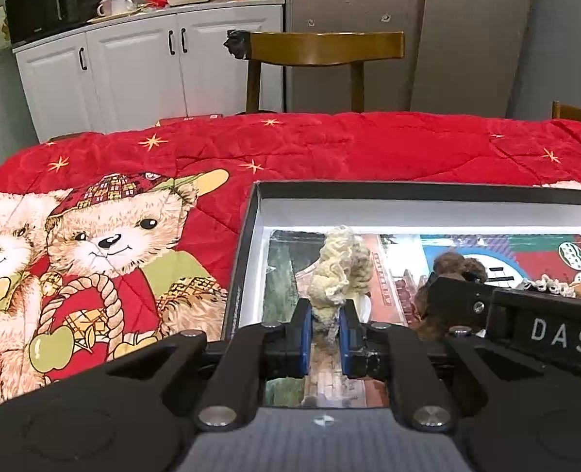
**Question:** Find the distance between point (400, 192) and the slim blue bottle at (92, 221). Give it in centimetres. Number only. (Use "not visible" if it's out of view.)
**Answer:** not visible

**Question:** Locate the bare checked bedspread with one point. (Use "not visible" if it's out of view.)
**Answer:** not visible

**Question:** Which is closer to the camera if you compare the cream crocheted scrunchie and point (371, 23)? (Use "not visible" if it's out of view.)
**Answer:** cream crocheted scrunchie

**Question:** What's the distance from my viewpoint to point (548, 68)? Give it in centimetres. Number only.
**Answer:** 102.3

